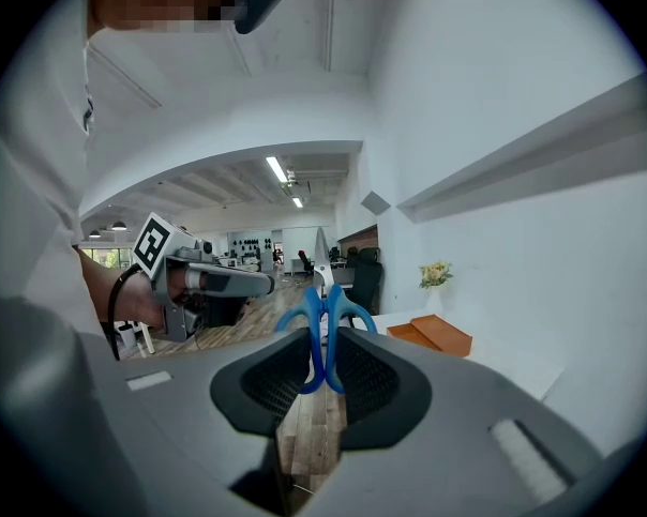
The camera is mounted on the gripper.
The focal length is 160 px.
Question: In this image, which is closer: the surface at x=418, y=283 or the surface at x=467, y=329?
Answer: The surface at x=467, y=329

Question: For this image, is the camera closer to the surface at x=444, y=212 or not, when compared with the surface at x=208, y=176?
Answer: Yes

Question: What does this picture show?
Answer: A gripper's dark jaws hold a pair of blue-handled scissors upright in a bright white office, with a person's arm and a second device at the left.

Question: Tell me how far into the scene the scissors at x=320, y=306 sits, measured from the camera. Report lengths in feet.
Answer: 0.4 ft

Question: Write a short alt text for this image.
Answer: Blue-handled scissors held upright in a gripper inside a white-walled office.

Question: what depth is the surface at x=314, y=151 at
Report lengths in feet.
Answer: 4.8 ft

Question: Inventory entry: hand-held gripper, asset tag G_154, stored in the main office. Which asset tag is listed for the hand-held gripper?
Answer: The listed asset tag is G_154.

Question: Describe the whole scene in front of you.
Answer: Your gripper is holding scissors with blue handles, points upward, in a white-walled room with a wooden floor. On the left, a person in a light-coloured top has a hand at another device that carries a black-and-white square marker. On the right are a vase of pale yellow flowers and an orange-brown object on a white surface, and an office area with dark chairs stretches out behind.

